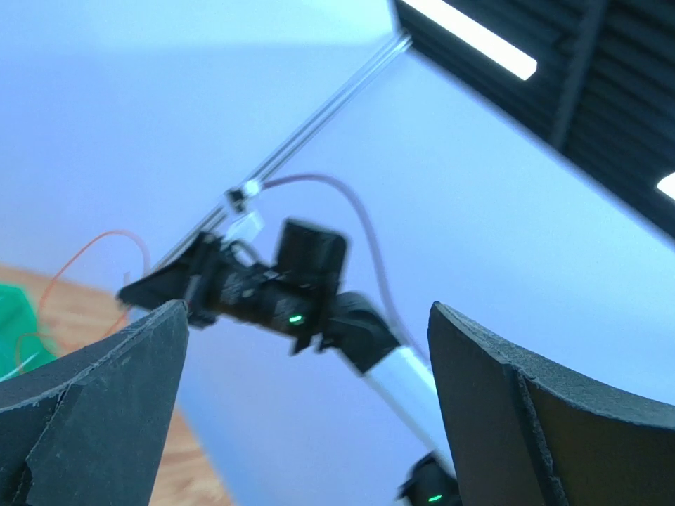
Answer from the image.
How far does the camera sit from pixel (42, 399) in inches? Approximately 2.7 in.
Find out if pixel (330, 43) is farther than 16 in from the camera yes
Depth of pixel (91, 111) from the viewer in inches? That's 28.6 in.
Distance of pixel (387, 41) from the lens in inches? Approximately 44.0 in.
